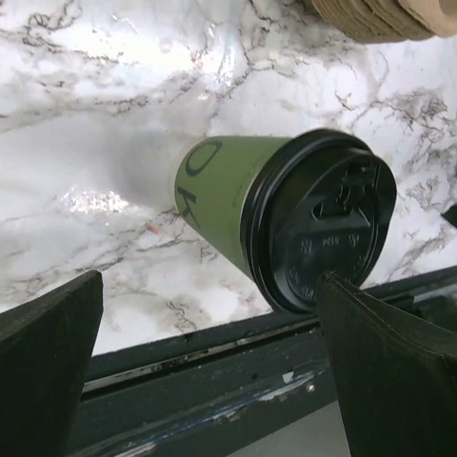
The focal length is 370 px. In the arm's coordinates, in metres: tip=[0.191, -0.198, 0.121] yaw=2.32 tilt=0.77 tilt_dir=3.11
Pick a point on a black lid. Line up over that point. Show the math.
Black lid: pixel (325, 194)
Spot straight below the gripper: (116, 212)
Error right in the picture ≈ 0.051 m
Error up in the picture ≈ 0.030 m
Picture right, in the arm's axes = (cos(yaw), sin(yaw)) = (cos(2.32), sin(2.32)) = (-0.681, 0.732)
Picture up, in the arm's axes = (-sin(yaw), cos(yaw)) = (-0.732, -0.681)
Move = error right · picture right + error up · picture up = 0.051 · (-0.681, 0.732) + 0.030 · (-0.732, -0.681) = (-0.057, 0.017) m
Target = tip + move = (0.191, -0.198) + (-0.057, 0.017) = (0.134, -0.181) m
Length of the move = √((-0.057)² + 0.017²) = 0.059 m
Already lined up (within 0.02 m)? 0.059 ≥ 0.02, so no
